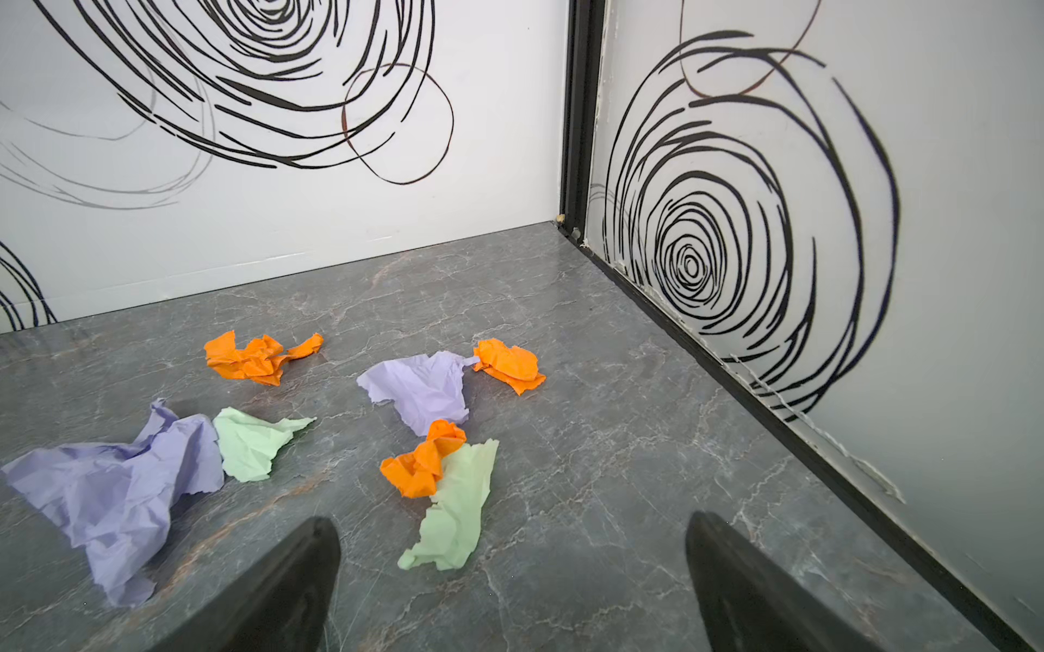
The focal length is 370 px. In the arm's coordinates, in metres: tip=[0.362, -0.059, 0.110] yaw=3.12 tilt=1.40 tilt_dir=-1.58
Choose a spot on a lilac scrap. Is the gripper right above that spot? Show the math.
Lilac scrap: pixel (106, 490)
Going straight down, the gripper lands: below the image
Offset right in the image ≈ -0.220 m
Offset up in the image ≈ 0.064 m
Image right, in the arm's axes = (cos(yaw), sin(yaw)) = (cos(3.12), sin(3.12)) = (-1.000, 0.022)
Image up, in the arm's axes = (-sin(yaw), cos(yaw)) = (-0.022, -1.000)
Move = offset right × image right + offset up × image up = -0.220 × (-1.000, 0.022) + 0.064 × (-0.022, -1.000) = (0.219, -0.069) m
New position = tip + move = (0.362, -0.059) + (0.219, -0.069) = (0.581, -0.128) m
Distance to move = √(0.219² + (-0.069)²) = 0.230 m
Lined up (within 0.02 m)? 0.230 ≥ 0.02, so no
